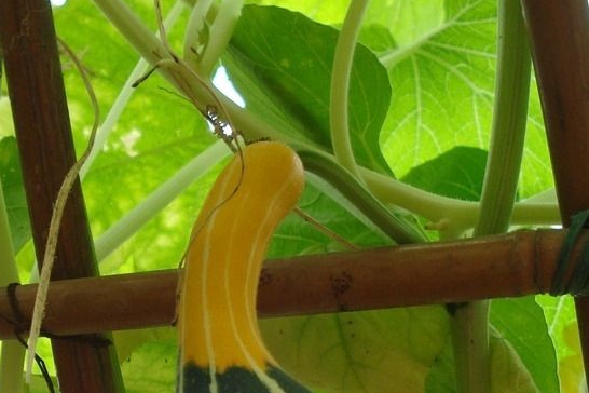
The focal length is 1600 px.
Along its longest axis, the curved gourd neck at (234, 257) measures 6.8cm.
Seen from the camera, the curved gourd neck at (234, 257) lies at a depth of 46.5cm.
